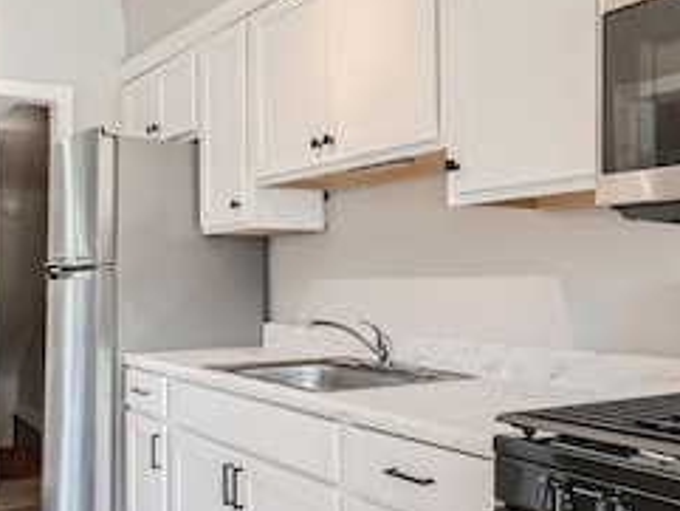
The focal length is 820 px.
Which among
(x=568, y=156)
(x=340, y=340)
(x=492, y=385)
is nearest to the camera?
(x=568, y=156)

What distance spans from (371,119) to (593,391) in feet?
2.94

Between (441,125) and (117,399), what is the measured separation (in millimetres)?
1553

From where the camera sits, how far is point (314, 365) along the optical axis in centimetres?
265

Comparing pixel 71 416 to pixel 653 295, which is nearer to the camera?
pixel 653 295

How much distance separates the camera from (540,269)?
2.10 metres

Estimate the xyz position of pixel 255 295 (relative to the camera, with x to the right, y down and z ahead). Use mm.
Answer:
(-346, 162, 3200)

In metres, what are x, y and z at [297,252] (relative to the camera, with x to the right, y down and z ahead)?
(-0.17, 0.00, 3.06)

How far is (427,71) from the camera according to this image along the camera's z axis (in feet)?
6.89

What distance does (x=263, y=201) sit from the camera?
2772 mm

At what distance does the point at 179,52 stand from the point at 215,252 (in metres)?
0.80

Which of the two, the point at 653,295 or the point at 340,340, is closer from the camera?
the point at 653,295

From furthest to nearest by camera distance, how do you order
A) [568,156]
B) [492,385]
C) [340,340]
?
[340,340] > [492,385] > [568,156]

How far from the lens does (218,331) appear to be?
308 centimetres

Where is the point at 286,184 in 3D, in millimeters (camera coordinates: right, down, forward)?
(-190, -223, 2720)

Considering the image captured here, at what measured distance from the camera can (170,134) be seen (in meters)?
3.24

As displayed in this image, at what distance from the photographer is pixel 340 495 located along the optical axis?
5.91 ft

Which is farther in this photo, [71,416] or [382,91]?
[71,416]

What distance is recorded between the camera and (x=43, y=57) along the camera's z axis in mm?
3663

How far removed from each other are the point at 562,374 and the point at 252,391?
0.76m

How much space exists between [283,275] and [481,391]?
1.32 m

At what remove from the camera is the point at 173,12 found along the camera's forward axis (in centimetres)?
350

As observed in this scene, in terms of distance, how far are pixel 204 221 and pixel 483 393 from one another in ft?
4.73
